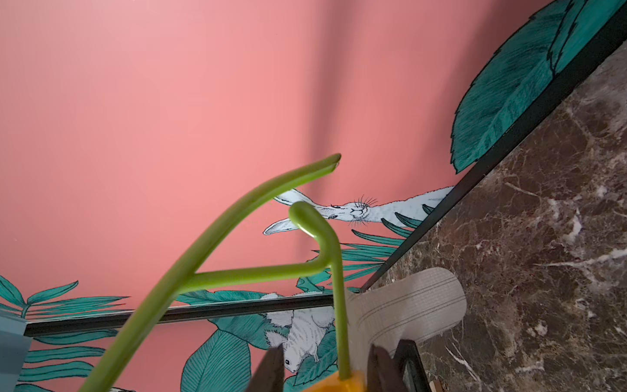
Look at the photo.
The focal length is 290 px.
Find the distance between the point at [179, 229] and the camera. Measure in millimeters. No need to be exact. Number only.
515
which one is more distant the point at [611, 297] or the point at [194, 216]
point at [194, 216]
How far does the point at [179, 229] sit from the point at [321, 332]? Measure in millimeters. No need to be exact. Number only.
601
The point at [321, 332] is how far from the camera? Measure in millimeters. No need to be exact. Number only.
929
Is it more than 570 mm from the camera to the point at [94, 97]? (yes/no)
No.
